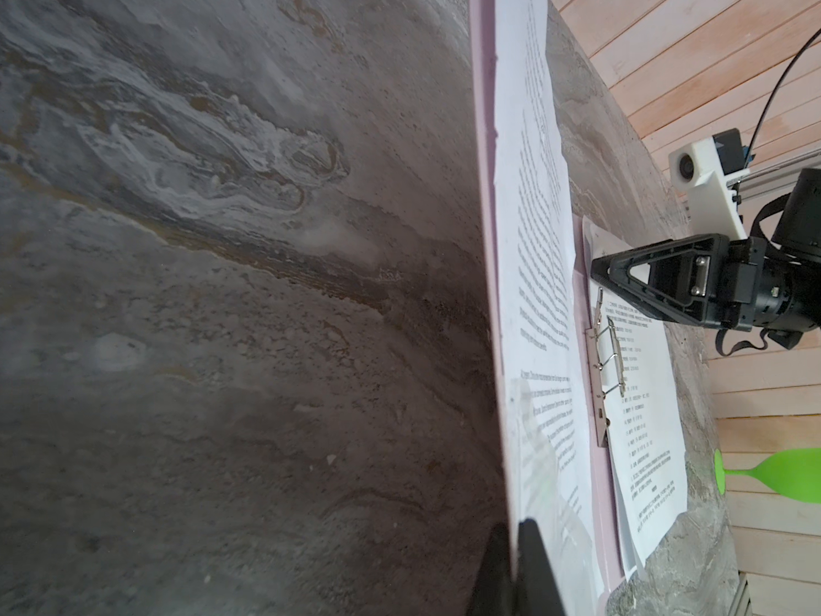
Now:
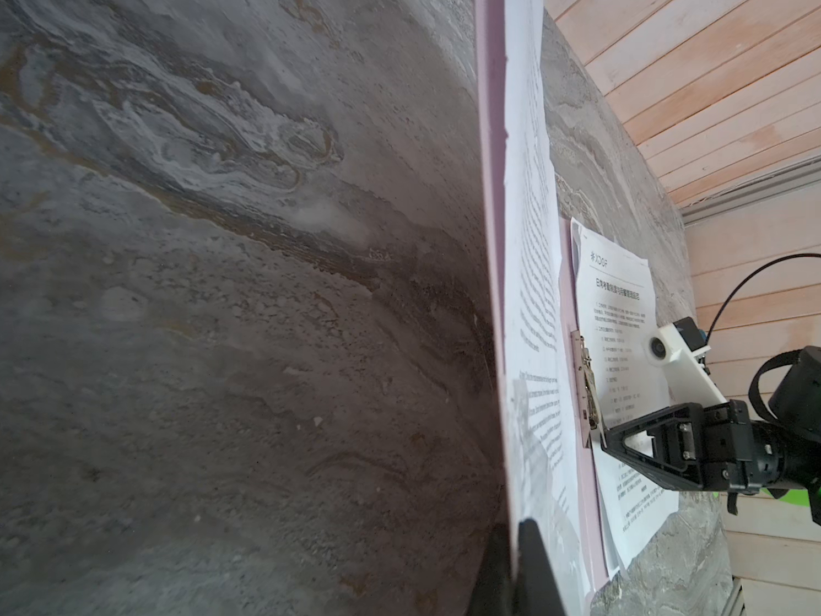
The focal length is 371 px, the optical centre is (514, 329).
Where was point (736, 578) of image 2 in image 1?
[742, 573]
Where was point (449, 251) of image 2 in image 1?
[461, 264]
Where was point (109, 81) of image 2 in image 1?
[95, 103]
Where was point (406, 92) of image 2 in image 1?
[413, 97]
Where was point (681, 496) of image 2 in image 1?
[690, 496]
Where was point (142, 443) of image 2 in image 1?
[145, 503]
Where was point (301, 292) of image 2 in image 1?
[310, 321]
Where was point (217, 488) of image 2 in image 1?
[227, 543]
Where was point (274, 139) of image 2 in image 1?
[276, 156]
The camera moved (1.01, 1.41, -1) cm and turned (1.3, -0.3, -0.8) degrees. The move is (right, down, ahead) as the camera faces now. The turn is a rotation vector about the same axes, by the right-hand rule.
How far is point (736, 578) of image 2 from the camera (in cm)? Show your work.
Same point in image 1: (742, 573)
Lens distortion: small, but non-square pixels can throw off triangulation
Estimated depth ≈ 71.7 cm
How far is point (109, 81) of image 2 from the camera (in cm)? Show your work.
Same point in image 1: (95, 103)
Lens distortion: small, but non-square pixels can throw off triangulation
Estimated depth ≈ 12.1 cm
